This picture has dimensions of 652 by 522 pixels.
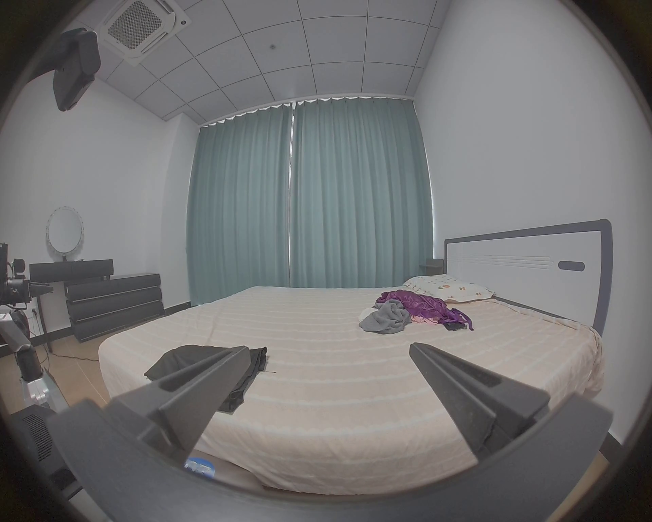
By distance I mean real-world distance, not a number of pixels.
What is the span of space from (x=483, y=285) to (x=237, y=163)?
116.60 inches

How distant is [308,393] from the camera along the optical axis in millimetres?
358

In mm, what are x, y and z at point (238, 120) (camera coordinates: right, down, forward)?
(-1302, -2104, 2031)

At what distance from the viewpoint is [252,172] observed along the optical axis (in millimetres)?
2023

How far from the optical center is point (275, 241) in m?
2.016

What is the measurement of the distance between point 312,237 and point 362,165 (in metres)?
1.024

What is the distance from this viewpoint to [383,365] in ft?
1.495

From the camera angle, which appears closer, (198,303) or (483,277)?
(483,277)

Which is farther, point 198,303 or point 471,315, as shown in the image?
point 198,303

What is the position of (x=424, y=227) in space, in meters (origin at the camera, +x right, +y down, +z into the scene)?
(1.143, -0.393, 1.859)

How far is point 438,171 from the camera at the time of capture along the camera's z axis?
5.187 feet

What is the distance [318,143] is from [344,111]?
621 mm

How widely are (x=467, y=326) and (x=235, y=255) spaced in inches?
91.65

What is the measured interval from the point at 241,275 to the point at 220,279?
0.354 meters

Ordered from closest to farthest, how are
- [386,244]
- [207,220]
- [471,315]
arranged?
[471,315], [386,244], [207,220]

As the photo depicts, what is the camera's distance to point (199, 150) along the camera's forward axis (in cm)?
211.6

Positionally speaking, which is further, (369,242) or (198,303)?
(198,303)

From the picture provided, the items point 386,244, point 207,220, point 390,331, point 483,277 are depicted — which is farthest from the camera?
point 207,220

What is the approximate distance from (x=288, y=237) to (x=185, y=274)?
1684mm

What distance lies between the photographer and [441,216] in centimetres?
163.3

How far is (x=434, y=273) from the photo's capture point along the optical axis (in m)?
1.754

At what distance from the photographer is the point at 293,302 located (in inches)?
46.51

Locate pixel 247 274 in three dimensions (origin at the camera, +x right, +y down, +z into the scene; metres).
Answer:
(-0.966, 0.163, 2.082)
